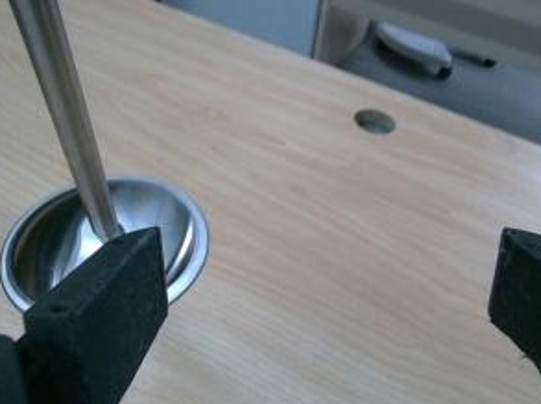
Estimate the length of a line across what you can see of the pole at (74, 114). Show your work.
Actual size ≈ 1.8 cm
Edges: (54, 122), (87, 110)
Apparent size = √((87 - 54)² + (122 - 110)²) = 35 px
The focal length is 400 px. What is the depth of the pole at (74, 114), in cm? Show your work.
Distance from the camera = focal length × actual size / apparent size = 400 × 1.8 / 35 = 20.6 cm
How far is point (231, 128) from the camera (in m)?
0.425
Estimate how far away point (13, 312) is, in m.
0.263
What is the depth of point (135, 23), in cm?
55.6
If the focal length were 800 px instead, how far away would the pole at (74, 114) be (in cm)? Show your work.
Distance from the camera = focal length × actual size / apparent size = 800 × 1.8 / 35 = 41.1 cm
